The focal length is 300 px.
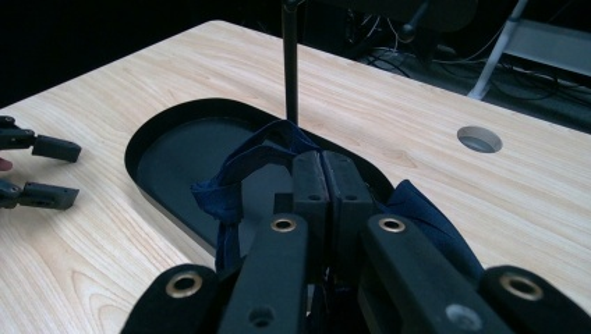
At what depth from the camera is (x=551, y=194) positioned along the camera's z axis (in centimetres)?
29.9

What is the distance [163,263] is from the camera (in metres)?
0.256

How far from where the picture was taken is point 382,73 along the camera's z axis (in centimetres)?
46.8

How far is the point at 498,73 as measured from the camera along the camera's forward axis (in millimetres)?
1666

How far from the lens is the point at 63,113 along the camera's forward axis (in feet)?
1.348

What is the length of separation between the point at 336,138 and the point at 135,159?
0.748 feet

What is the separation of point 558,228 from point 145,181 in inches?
15.76

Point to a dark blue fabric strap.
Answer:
[240,167]

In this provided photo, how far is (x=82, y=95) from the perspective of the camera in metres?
0.443

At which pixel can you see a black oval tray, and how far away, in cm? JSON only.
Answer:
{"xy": [138, 149], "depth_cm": 33.8}

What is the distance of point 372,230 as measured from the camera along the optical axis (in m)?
0.070

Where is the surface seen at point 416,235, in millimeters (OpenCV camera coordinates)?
(27, 15, 67)

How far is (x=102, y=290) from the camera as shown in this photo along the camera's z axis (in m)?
0.241

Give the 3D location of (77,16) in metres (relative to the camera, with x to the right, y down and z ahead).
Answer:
(-0.651, -0.452, 0.900)

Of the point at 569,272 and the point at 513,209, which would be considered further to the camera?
the point at 513,209

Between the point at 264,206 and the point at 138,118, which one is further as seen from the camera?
the point at 138,118

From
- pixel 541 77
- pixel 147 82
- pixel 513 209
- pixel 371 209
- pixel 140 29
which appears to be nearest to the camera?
pixel 371 209

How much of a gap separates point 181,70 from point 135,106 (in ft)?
0.348

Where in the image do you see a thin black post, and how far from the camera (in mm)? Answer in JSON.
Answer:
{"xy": [290, 63], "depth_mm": 259}

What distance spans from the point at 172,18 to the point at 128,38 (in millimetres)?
197
